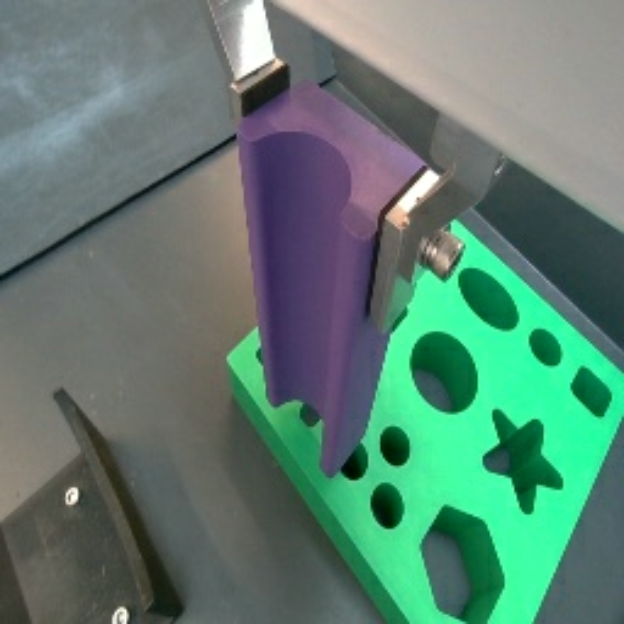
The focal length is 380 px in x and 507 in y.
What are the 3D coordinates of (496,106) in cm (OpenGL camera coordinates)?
(3.5, 2.8, -6.8)

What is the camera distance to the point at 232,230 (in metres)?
0.403

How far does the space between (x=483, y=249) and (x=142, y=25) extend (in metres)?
0.390

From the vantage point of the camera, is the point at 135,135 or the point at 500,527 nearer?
the point at 500,527

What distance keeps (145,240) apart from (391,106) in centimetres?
31.9

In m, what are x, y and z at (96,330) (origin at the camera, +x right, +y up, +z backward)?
(-0.190, -0.013, -0.344)

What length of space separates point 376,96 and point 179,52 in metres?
0.243

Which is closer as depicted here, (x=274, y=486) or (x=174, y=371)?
(x=274, y=486)

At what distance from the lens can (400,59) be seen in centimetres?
7.9

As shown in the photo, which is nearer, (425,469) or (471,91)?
(471,91)

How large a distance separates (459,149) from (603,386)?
0.964 ft

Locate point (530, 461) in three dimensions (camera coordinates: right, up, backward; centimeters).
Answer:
(16.8, -8.4, -28.1)

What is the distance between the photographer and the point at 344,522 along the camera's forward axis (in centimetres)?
24.3

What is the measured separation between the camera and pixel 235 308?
1.193ft

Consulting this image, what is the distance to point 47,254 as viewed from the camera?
37.6 cm

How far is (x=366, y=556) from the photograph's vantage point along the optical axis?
0.236m

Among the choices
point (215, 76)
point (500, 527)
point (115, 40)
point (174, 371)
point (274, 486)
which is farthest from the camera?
point (215, 76)

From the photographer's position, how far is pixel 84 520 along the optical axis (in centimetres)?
27.3

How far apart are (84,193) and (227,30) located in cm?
32.7

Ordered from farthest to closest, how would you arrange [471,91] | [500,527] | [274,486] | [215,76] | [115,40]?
[215,76], [115,40], [274,486], [500,527], [471,91]

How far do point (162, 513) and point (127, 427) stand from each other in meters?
0.062

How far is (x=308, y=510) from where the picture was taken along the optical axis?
29.2 cm

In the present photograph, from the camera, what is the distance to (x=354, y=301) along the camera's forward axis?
4.93 inches
